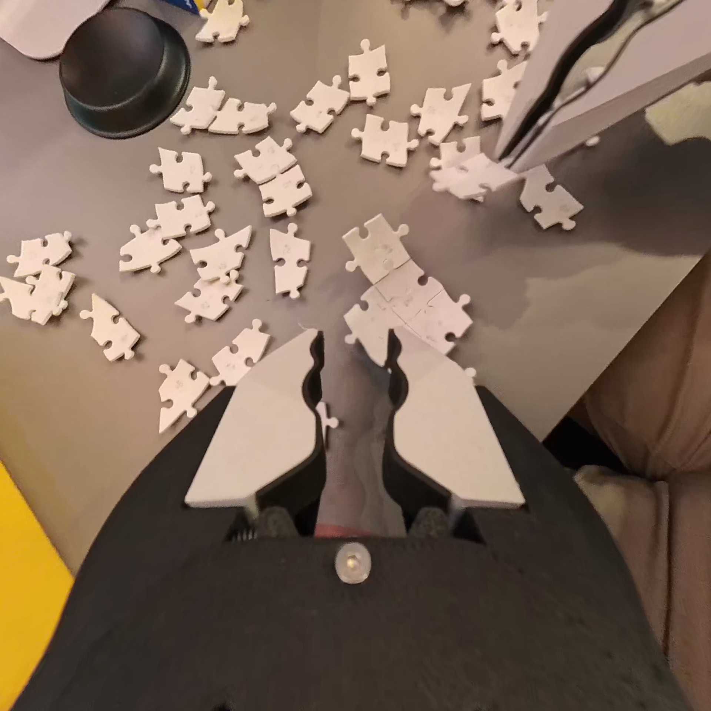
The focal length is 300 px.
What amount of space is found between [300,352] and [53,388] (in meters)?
0.187

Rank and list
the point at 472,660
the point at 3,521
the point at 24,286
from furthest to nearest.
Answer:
the point at 24,286
the point at 3,521
the point at 472,660

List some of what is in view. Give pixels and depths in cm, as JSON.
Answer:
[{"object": "table", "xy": [57, 192], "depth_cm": 20.1}, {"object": "black stand", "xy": [123, 73], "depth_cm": 19.1}]

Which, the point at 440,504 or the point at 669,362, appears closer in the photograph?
the point at 440,504

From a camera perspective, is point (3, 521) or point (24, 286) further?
point (24, 286)

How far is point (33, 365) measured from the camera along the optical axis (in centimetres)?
18.9

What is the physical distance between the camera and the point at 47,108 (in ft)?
0.684

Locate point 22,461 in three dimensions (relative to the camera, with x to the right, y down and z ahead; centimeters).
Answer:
(-20.5, 6.5, 18.3)

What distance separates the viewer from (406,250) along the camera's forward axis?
17.0 centimetres

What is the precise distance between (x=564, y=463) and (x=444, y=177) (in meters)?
0.299

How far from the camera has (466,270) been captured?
0.557 ft

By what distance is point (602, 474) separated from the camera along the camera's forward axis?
25.2 centimetres

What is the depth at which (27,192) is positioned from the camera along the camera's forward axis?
20.3 centimetres

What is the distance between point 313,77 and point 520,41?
0.415ft

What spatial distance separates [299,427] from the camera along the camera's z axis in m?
0.079

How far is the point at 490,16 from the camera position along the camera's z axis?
0.184 metres

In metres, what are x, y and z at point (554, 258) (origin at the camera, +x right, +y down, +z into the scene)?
(0.110, -0.054, 0.166)

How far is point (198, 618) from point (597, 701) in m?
0.053
